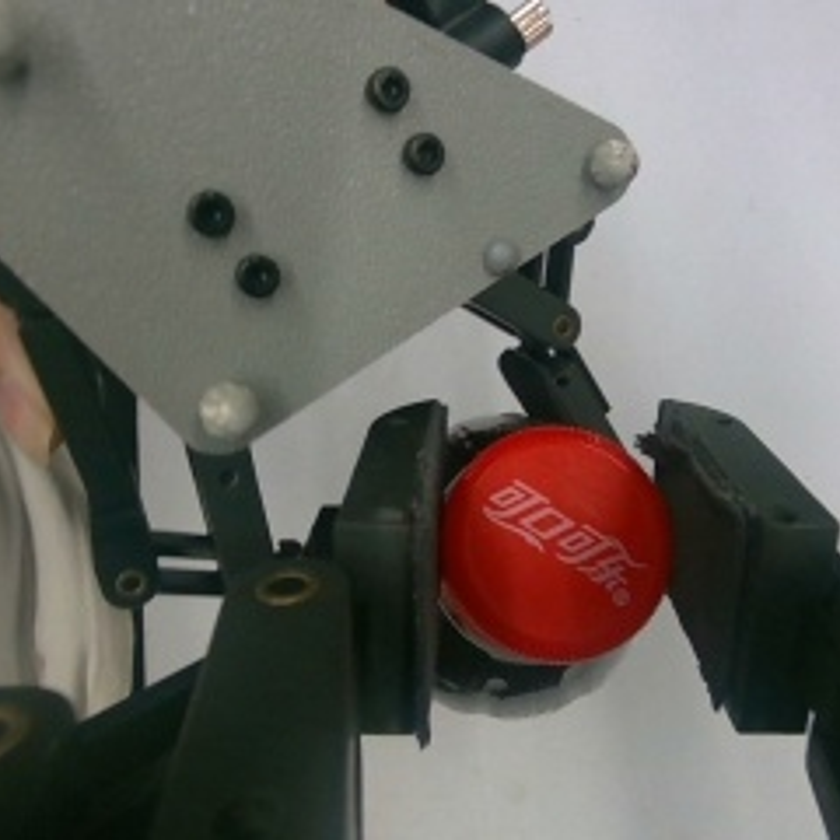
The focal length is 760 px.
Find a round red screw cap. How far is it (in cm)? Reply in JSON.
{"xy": [554, 540], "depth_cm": 8.8}
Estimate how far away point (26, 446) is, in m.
0.130
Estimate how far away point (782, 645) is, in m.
0.075
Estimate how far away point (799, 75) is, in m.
0.346
